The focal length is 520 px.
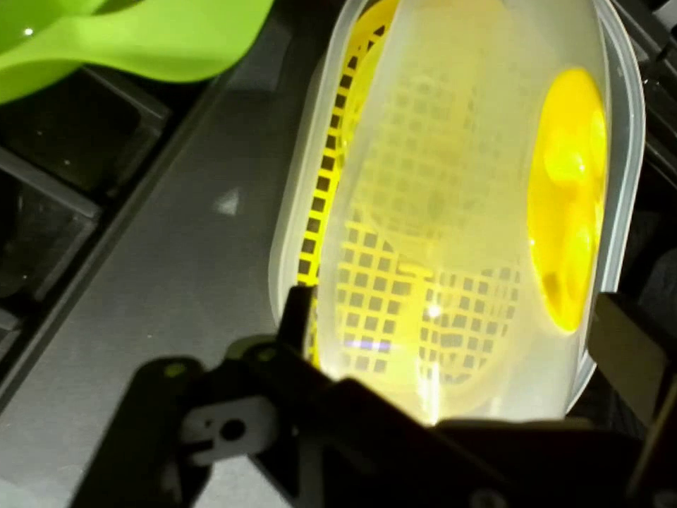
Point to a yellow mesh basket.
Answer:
[316,212]

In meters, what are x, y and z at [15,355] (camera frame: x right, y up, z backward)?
(-0.144, -0.045, -0.239)

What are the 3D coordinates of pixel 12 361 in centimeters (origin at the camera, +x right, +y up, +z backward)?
(-14.5, -4.8, -23.9)

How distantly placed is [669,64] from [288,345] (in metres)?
0.367

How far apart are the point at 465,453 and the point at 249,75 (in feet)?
0.782

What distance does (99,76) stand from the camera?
241 mm

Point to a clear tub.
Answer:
[623, 162]

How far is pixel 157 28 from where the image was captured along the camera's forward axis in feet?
0.510

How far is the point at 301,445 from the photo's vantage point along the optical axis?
0.097 metres

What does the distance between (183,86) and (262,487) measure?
0.212 metres

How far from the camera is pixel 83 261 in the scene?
0.246 metres

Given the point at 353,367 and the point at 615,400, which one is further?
the point at 615,400

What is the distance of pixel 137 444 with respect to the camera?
8.8cm

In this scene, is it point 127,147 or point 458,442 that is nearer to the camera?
point 458,442

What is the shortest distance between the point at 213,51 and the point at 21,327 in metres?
0.160

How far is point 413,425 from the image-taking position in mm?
86

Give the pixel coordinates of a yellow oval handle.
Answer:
(565, 204)

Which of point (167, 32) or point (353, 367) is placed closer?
point (167, 32)

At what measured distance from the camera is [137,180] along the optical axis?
0.257 m

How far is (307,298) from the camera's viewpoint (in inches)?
5.75
